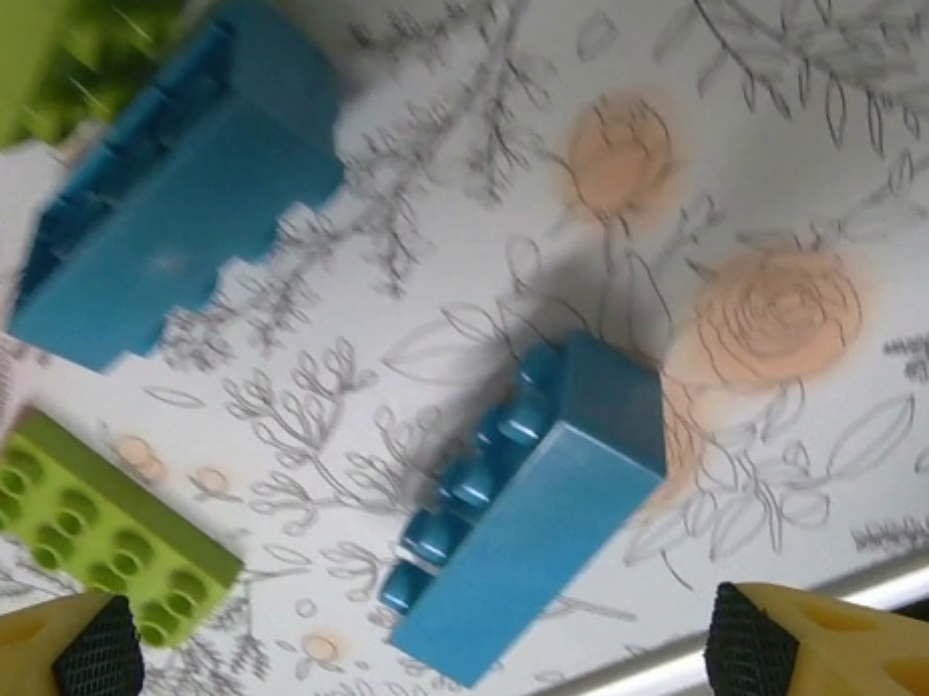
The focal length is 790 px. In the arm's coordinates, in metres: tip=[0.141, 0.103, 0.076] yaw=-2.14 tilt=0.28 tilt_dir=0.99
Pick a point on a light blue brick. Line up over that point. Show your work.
Light blue brick: pixel (539, 505)
Where the gripper would land: (496, 419)
Offset right in the image ~ 0.010 m
Offset up in the image ~ -0.009 m
Image right, in the arm's axes = (cos(yaw), sin(yaw)) = (cos(-2.14), sin(-2.14)) = (-0.539, -0.842)
Image up, in the arm's axes = (-sin(yaw), cos(yaw)) = (0.842, -0.539)
Move = offset right * image right + offset up * image up = 0.010 * (-0.539, -0.842) + (-0.009) * (0.842, -0.539) = (-0.013, -0.004) m
Goal = tip + move = (0.141, 0.103) + (-0.013, -0.004) = (0.128, 0.099) m
Length of the move = sqrt((-0.013)**2 + (-0.004)**2) = 0.014 m
Already lined up (within 0.02 m)? 0.014 < 0.02, so yes
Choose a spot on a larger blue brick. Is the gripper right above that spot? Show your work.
Larger blue brick: pixel (177, 214)
Where the gripper would land: (496, 419)
Offset right in the image ~ -0.046 m
Offset up in the image ~ 0.037 m
Image right, in the arm's axes = (cos(yaw), sin(yaw)) = (cos(-2.14), sin(-2.14)) = (-0.539, -0.842)
Image up, in the arm's axes = (-sin(yaw), cos(yaw)) = (0.842, -0.539)
Move = offset right * image right + offset up * image up = -0.046 * (-0.539, -0.842) + 0.037 * (0.842, -0.539) = (0.056, 0.019) m
Goal = tip + move = (0.141, 0.103) + (0.056, 0.019) = (0.197, 0.122) m
Length of the move = sqrt(0.056**2 + 0.019**2) = 0.059 m
Lined up (within 0.02 m)? 0.059 >= 0.02, so no
